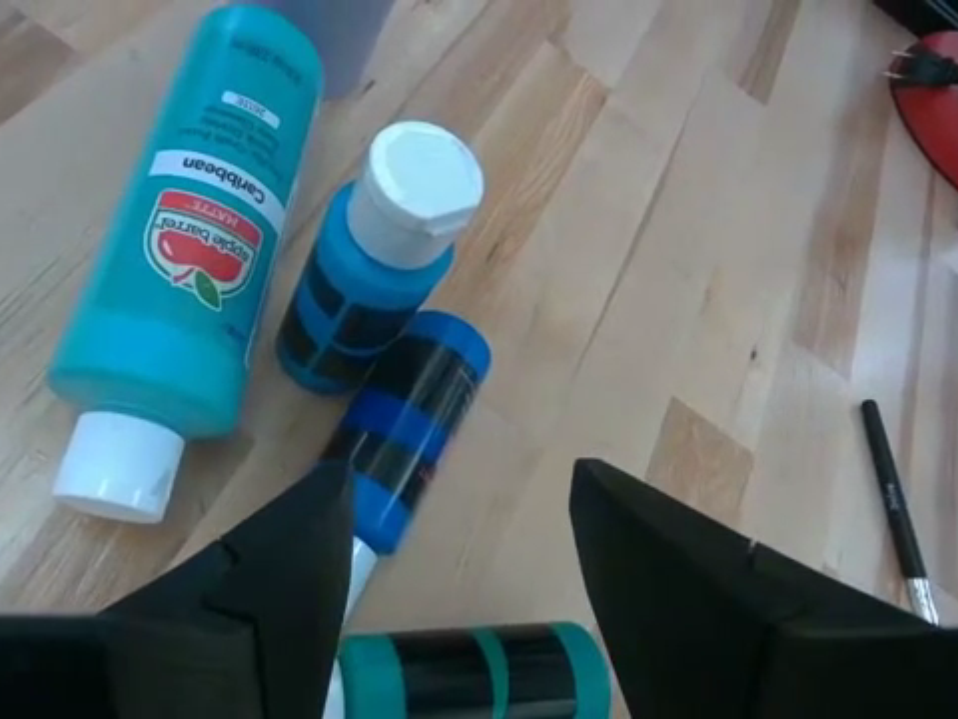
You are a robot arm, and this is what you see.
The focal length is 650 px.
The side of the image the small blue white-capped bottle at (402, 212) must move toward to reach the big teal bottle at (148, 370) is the left.
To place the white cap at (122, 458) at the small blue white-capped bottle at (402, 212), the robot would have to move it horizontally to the right in the image.
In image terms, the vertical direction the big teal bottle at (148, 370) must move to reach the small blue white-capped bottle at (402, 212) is up.
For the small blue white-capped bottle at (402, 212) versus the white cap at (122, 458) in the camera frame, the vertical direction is up.
